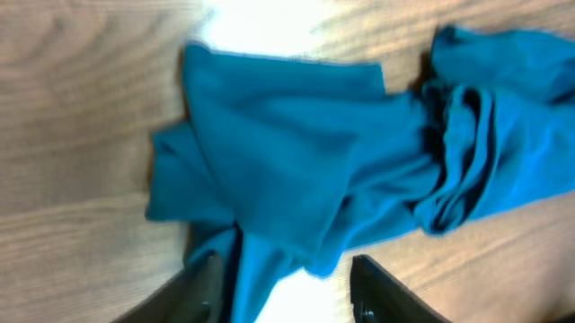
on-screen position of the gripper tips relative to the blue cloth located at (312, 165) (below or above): Below.
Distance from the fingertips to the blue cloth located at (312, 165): 12.2 cm.
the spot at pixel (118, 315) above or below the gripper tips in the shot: Below.
